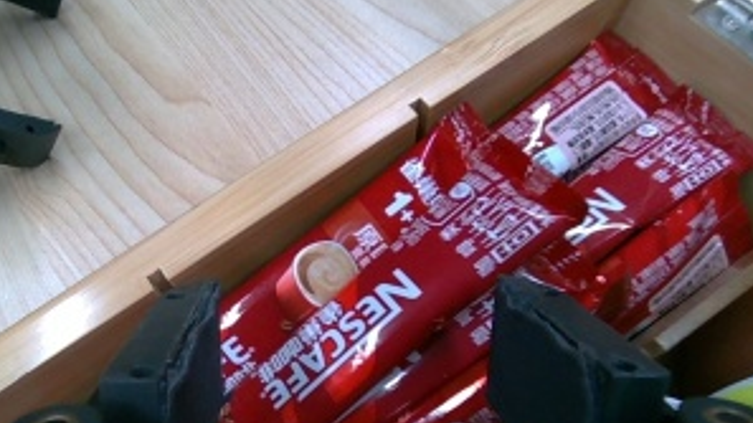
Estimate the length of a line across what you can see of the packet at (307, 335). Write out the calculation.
Real size ~ 3.7 cm
Edges: (253, 273), (358, 394)
Size in the image = sqrt((358 - 253)**2 + (394 - 273)**2) = 160 px
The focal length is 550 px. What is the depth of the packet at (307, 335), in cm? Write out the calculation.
Depth = focal length * real size / size in the image = 550 * 3.7 / 160 = 12.7 cm
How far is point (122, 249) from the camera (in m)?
0.204
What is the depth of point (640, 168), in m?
0.132
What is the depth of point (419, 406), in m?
0.116
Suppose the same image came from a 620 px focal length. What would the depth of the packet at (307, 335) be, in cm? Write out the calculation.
Depth = focal length * real size / size in the image = 620 * 3.7 / 160 = 14.3 cm
